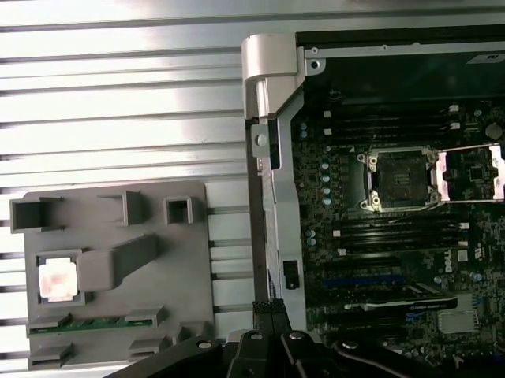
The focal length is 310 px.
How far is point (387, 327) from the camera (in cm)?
36.1
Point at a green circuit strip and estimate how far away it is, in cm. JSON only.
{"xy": [100, 323], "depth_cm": 35.3}
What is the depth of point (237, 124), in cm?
38.5
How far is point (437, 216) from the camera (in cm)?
36.4
